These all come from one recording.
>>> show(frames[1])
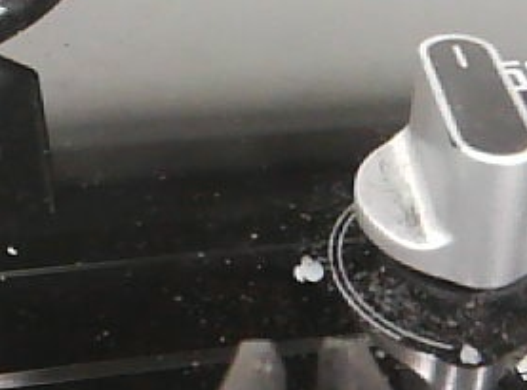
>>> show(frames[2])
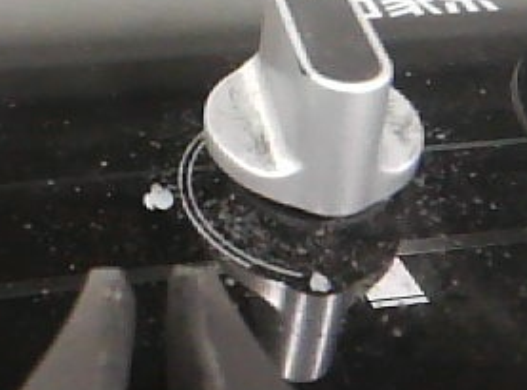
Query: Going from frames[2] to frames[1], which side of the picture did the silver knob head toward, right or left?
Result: Right
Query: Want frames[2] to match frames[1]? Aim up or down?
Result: Up
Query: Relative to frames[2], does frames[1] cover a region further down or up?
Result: Up
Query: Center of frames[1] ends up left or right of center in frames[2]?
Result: Left
